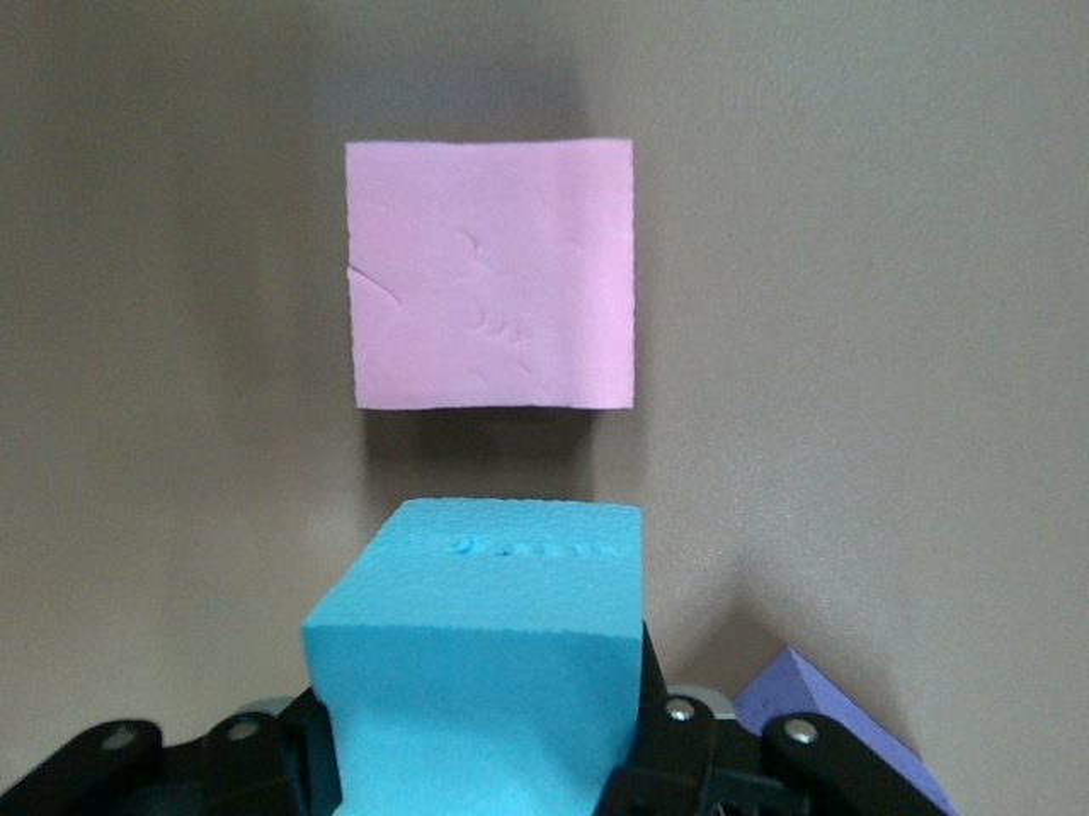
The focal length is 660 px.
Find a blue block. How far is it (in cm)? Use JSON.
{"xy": [473, 650], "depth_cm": 10.8}
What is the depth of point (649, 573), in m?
0.21
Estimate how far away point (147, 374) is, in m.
0.22
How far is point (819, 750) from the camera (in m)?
0.10
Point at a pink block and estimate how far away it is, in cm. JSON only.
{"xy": [489, 250], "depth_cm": 14.5}
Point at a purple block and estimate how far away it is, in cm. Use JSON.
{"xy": [788, 687], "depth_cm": 19.6}
